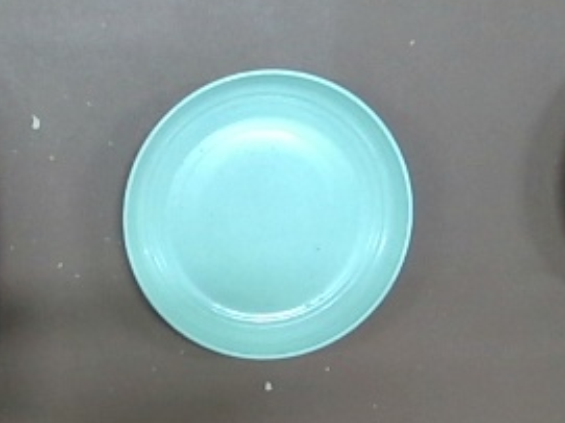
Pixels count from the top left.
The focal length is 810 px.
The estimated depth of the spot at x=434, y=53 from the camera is 60 centimeters.
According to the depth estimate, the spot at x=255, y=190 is 58 centimeters from the camera.
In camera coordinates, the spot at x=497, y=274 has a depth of 62 centimeters.
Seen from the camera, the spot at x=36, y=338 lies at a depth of 57 centimeters.
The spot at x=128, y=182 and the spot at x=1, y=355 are 16 centimeters apart.
